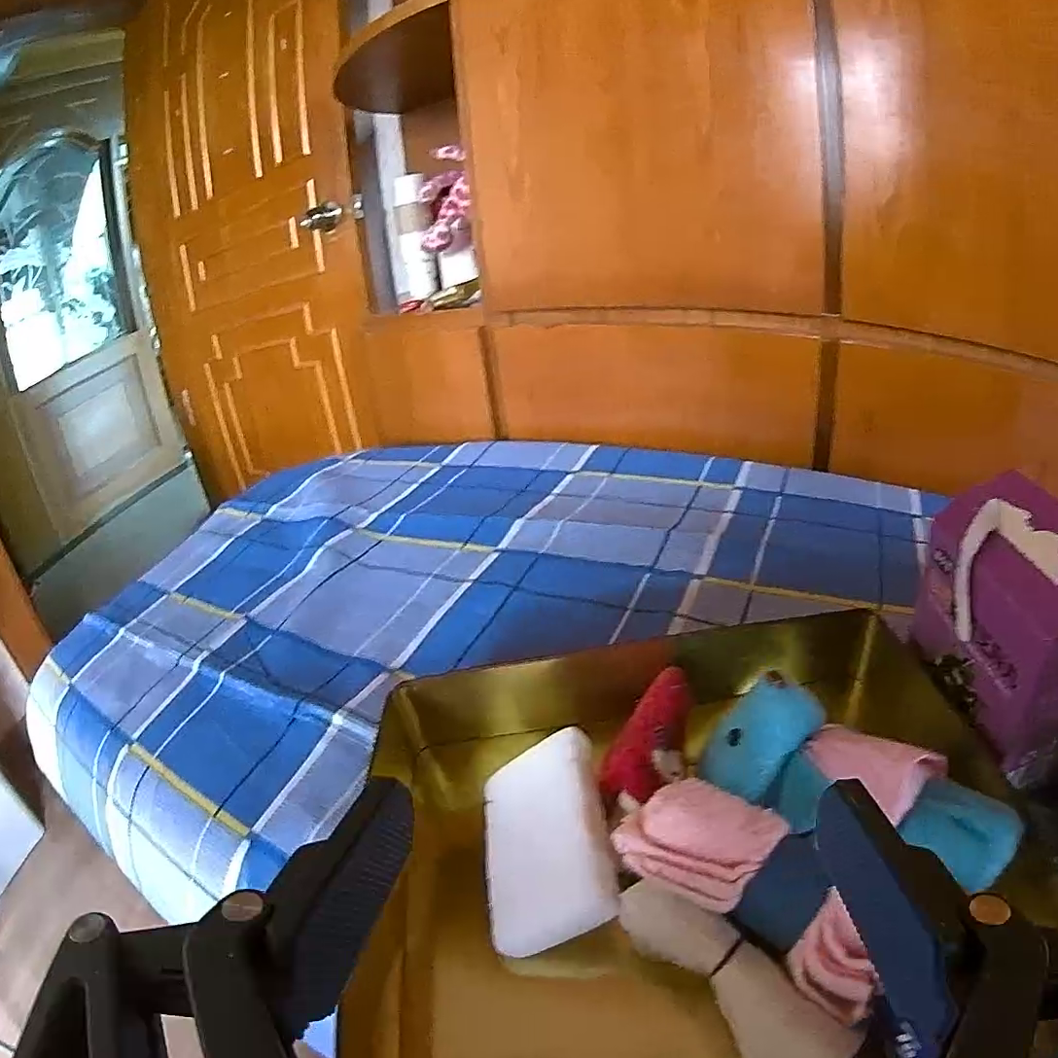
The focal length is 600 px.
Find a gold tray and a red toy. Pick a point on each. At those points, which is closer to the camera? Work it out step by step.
Gold tray: at (579, 1057), depth ≈ 19.7 cm
Red toy: at (647, 733), depth ≈ 28.4 cm
Depths: 19.7 < 28.4
Closer to the camera: gold tray
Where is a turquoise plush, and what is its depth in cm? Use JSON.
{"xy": [760, 736], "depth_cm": 25.1}
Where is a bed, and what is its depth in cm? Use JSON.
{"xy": [423, 562], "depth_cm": 50.8}
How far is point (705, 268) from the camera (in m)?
0.521
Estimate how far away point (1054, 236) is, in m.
0.357
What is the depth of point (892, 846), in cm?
8.4
